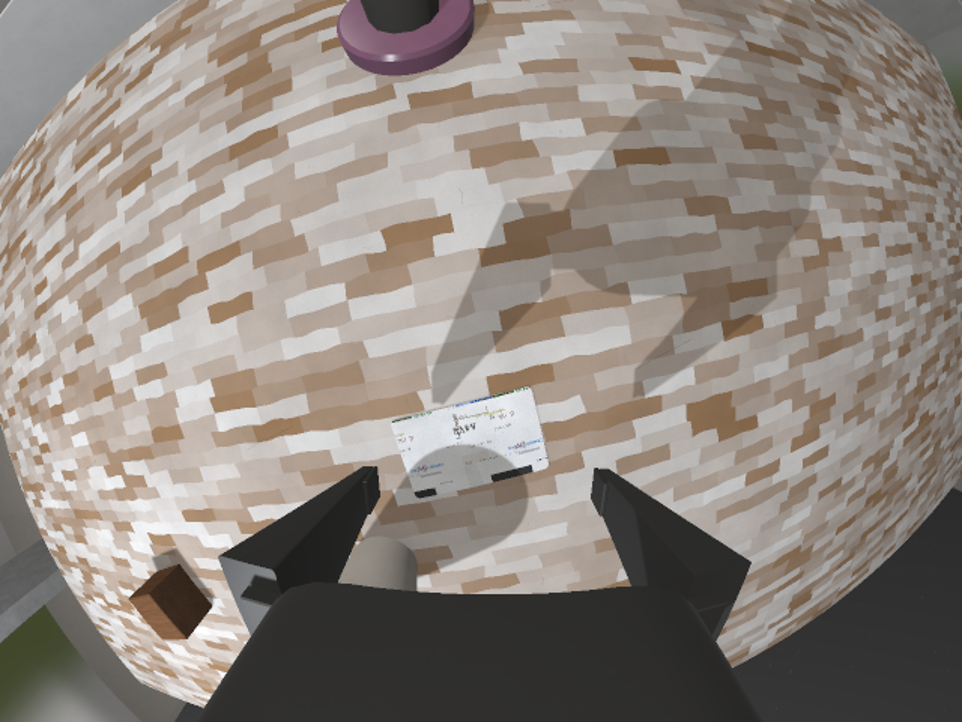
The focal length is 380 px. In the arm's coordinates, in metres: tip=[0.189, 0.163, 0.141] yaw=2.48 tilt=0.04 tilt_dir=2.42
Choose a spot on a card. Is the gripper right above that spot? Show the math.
Card: at (471, 442)
Going straight down, the gripper lands at: (482, 445)
Offset right in the picture ≈ -0.006 m
Offset up in the picture ≈ 0.001 m
Picture right, in the arm's axes = (cos(yaw), sin(yaw)) = (cos(2.48), sin(2.48)) = (-0.789, 0.614)
Picture up, in the arm's axes = (-sin(yaw), cos(yaw)) = (-0.614, -0.789)
Move = offset right × picture right + offset up × picture up = -0.006 × (-0.789, 0.614) + 0.001 × (-0.614, -0.789) = (0.004, -0.004) m
New position = tip + move = (0.189, 0.163) + (0.004, -0.004) = (0.193, 0.159) m
Distance to move = √(0.004² + (-0.004)²) = 0.006 m
Lined up (within 0.02 m)? 0.006 < 0.02, so yes
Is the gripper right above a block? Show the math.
Block: at (172, 603)
Going straight down, the gripper lands at: (482, 445)
Offset right in the picture ≈ -0.271 m
Offset up in the picture ≈ -0.162 m
Picture right, in the arm's axes = (cos(yaw), sin(yaw)) = (cos(2.48), sin(2.48)) = (-0.789, 0.614)
Picture up, in the arm's axes = (-sin(yaw), cos(yaw)) = (-0.614, -0.789)
Move = offset right × picture right + offset up × picture up = -0.271 × (-0.789, 0.614) + (-0.162) × (-0.614, -0.789) = (0.313, -0.039) m
New position = tip + move = (0.189, 0.163) + (0.313, -0.039) = (0.502, 0.124) m
Distance to move = √(0.313² + (-0.039)²) = 0.315 m
Lined up (within 0.02 m)? 0.315 ≥ 0.02, so no
